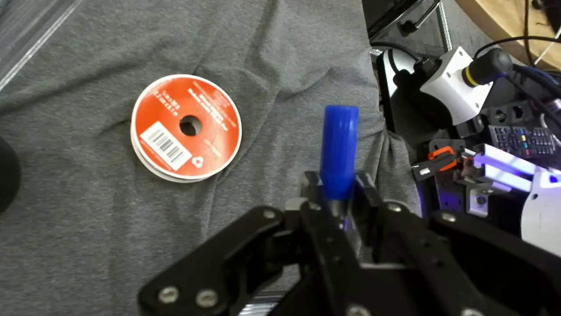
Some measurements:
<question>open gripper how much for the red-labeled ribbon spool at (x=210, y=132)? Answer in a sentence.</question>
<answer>The real width of the red-labeled ribbon spool at (x=210, y=132) is roughly 10.0 cm.</answer>
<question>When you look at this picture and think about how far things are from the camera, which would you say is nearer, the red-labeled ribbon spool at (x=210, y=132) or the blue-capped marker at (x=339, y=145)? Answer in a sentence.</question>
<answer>Between the red-labeled ribbon spool at (x=210, y=132) and the blue-capped marker at (x=339, y=145), the one that comes first in depth is the blue-capped marker.</answer>
